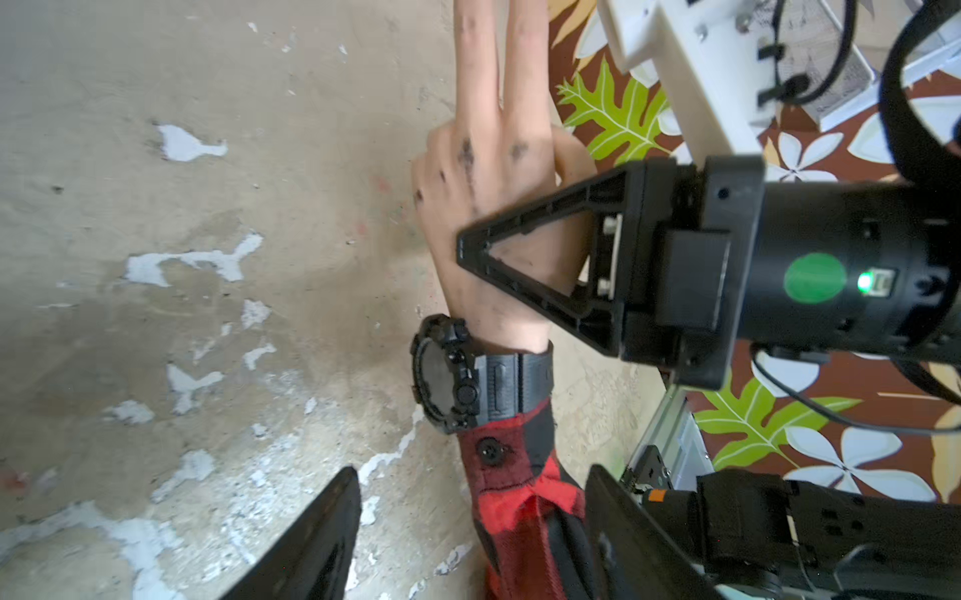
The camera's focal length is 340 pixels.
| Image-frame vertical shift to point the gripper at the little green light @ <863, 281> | Up |
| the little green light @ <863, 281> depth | 101 millimeters |
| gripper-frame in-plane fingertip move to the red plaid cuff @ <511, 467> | Right: 17 millimeters, then down: 63 millimeters |
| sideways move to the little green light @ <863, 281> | Right: 116 millimeters |
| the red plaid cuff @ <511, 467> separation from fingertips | 84 millimeters |
